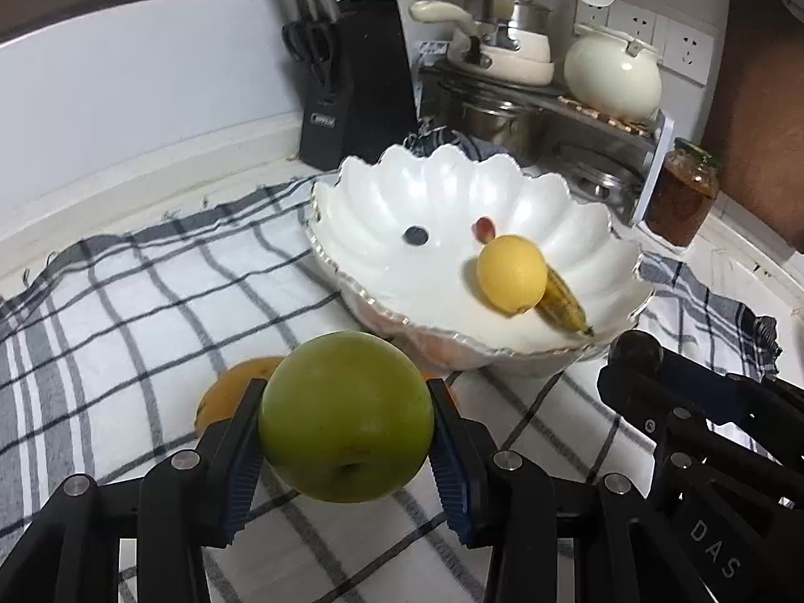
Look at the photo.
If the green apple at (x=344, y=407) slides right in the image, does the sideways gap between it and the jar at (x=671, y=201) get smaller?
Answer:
yes
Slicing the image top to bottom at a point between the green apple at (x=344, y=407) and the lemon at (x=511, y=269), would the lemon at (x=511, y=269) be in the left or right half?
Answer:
right
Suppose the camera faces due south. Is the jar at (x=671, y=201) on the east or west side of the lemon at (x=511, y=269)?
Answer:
west
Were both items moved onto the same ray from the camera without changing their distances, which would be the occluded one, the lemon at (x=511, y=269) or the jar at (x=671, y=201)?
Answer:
the jar
